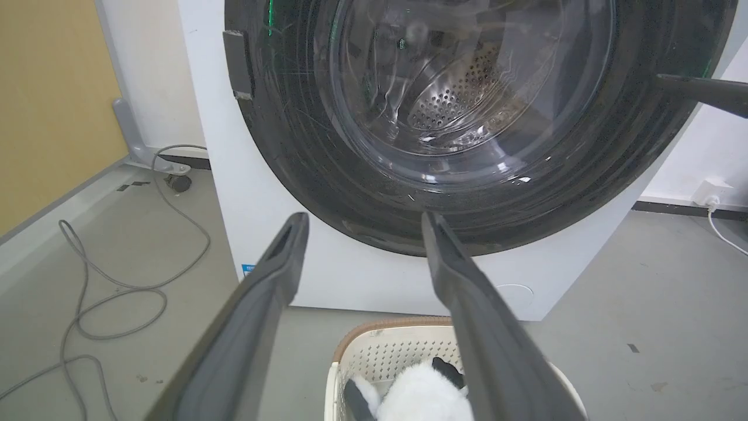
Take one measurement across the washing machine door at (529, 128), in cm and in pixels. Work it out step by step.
Actual size ≈ 47.5 cm
Edges: (248, 128), (681, 128)
Size in the image = 681 - 248 = 433 px
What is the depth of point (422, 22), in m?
0.318
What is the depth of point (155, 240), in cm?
70.3
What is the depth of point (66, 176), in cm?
67.0
